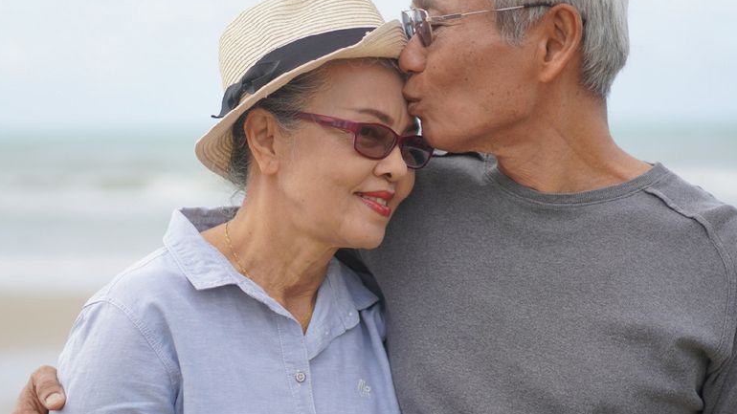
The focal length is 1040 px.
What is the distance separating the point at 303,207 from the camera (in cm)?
240

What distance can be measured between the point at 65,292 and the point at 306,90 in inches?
336

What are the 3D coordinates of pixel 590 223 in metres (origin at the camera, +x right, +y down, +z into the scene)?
(0.53, 0.04, 2.47)

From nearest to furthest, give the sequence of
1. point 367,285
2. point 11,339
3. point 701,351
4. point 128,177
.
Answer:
point 701,351 → point 367,285 → point 11,339 → point 128,177

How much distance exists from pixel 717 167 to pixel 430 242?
948 inches

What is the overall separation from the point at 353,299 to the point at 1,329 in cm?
689

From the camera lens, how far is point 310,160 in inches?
94.3

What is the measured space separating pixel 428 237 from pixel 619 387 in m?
0.63

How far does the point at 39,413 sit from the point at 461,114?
1182mm

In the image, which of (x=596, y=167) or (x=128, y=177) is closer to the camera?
(x=596, y=167)

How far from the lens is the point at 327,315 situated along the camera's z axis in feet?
8.17

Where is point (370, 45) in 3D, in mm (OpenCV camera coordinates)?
(6, -366, 2349)

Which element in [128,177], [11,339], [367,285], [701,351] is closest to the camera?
[701,351]

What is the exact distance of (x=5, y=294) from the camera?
10170 mm

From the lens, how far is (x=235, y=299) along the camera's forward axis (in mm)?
2379

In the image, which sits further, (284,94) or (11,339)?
(11,339)

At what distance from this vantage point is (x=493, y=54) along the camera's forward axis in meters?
2.51

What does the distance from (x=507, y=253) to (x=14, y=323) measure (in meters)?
7.29

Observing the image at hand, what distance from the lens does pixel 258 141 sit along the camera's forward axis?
246 centimetres

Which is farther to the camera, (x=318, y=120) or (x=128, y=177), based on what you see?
(x=128, y=177)

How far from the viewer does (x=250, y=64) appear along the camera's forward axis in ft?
7.84

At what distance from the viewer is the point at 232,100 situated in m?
2.44

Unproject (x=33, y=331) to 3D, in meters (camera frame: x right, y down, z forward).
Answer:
(-2.73, 1.02, 8.70)
